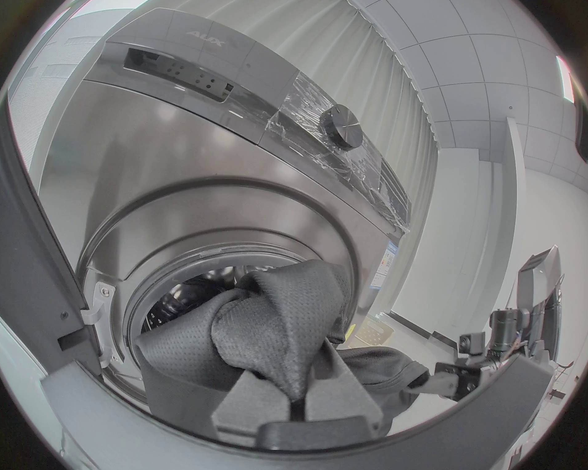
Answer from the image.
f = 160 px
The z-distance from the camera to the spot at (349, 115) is 6.6in.
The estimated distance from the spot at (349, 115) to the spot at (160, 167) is 8.5in.
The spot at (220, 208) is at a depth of 5.8in.
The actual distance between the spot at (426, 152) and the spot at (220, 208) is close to 100.6in.
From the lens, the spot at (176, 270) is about 5.2in away.
